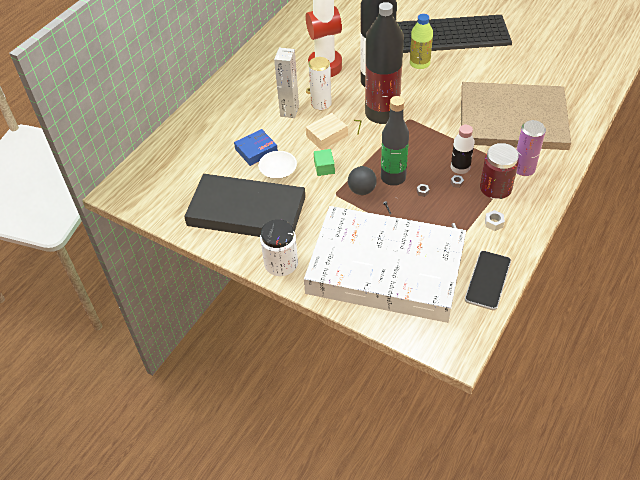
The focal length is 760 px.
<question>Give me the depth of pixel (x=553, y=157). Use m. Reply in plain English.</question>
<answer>I'd estimate 1.81 meters.</answer>
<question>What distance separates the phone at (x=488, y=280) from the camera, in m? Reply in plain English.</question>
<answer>1.59 meters.</answer>
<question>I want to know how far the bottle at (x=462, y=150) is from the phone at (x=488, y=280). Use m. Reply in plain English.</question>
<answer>That's roughly 0.32 meters.</answer>
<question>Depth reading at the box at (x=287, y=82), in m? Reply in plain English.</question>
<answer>Somewhere near 1.85 meters.</answer>
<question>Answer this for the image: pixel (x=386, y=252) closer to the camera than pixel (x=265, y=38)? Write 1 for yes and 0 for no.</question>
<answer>1</answer>
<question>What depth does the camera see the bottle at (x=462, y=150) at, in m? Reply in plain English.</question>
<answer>It's 1.73 meters away.</answer>
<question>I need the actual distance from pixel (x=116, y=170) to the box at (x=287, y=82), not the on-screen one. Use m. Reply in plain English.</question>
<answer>roughly 0.47 meters</answer>
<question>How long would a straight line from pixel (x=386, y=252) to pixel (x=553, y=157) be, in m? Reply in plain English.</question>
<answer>Best guess: 0.53 meters.</answer>
